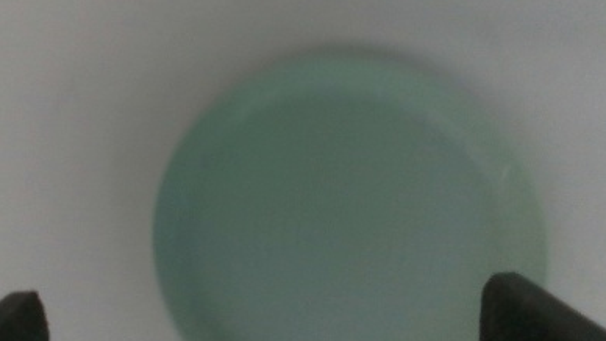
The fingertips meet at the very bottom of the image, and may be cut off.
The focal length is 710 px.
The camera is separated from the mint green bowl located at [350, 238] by 13.9in.
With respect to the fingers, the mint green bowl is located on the right.
